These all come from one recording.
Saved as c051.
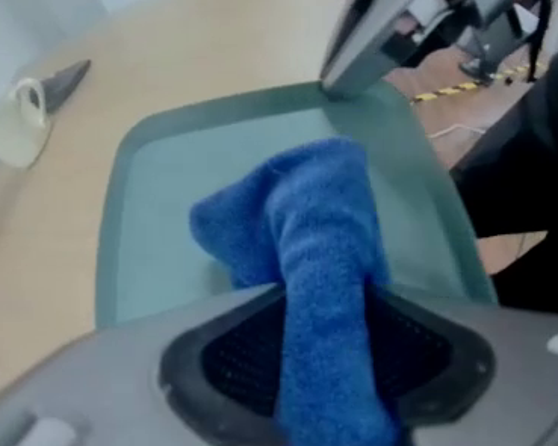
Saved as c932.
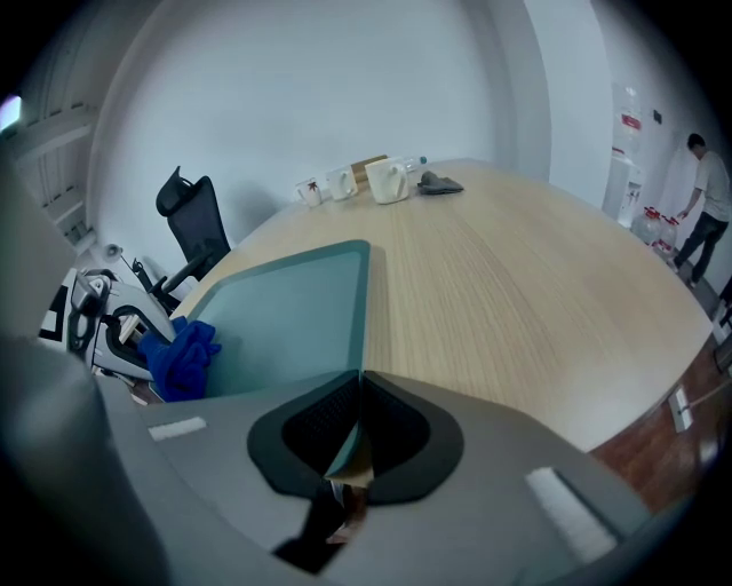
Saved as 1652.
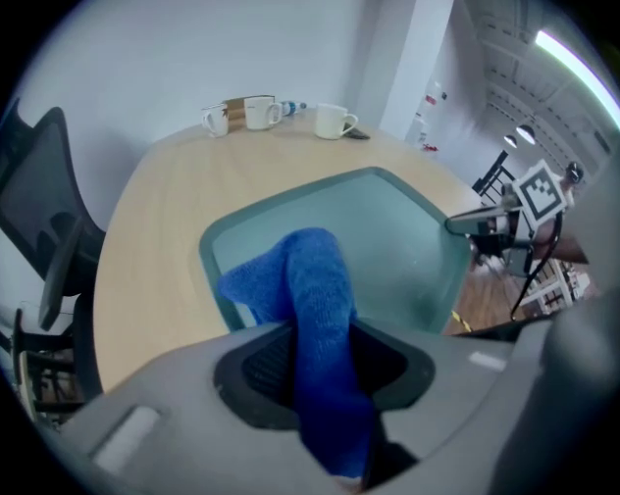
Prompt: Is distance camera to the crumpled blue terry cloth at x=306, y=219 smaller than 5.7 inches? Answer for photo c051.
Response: yes

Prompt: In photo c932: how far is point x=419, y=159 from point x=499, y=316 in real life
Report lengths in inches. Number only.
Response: 30.2

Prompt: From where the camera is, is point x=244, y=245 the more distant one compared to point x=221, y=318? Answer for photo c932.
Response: yes

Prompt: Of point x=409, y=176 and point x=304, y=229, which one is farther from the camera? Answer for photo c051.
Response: point x=409, y=176

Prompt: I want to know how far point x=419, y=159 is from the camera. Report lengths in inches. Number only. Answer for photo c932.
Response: 24.0

